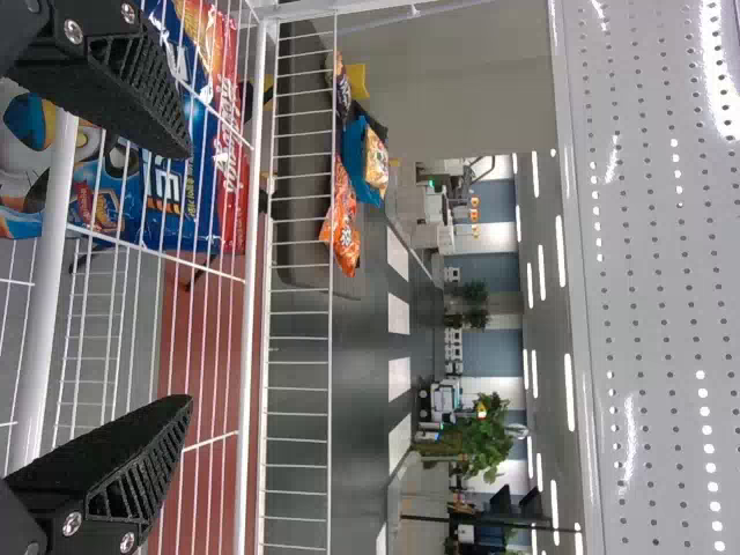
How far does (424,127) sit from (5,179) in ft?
5.751

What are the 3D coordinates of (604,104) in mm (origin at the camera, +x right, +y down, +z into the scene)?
(236, -176, 465)

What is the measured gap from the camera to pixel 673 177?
1.450 feet

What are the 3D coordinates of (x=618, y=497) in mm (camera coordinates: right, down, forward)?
(221, 203, 410)

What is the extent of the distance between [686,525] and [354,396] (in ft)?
13.446

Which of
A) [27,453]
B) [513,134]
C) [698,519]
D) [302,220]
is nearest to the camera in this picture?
[27,453]

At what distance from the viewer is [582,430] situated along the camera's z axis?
0.423 meters

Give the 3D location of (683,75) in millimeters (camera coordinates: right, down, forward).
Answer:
(310, -201, 453)

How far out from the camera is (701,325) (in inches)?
16.48

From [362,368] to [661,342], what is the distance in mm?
4373

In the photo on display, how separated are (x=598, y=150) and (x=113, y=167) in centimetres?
48.1

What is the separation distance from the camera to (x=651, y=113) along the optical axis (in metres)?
0.454

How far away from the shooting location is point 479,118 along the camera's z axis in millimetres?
1907

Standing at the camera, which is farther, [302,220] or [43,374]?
[302,220]

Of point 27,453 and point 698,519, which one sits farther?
point 698,519

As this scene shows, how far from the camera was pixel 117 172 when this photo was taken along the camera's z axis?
0.439 meters

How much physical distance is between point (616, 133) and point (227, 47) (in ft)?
1.417

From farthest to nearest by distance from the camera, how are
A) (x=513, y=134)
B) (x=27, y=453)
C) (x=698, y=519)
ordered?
1. (x=513, y=134)
2. (x=698, y=519)
3. (x=27, y=453)

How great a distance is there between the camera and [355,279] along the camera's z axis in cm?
165.3

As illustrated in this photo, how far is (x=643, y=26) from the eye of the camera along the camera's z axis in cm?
46.8

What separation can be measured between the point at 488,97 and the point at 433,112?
0.766ft

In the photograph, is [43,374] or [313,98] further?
[313,98]

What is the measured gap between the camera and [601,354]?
0.432 metres
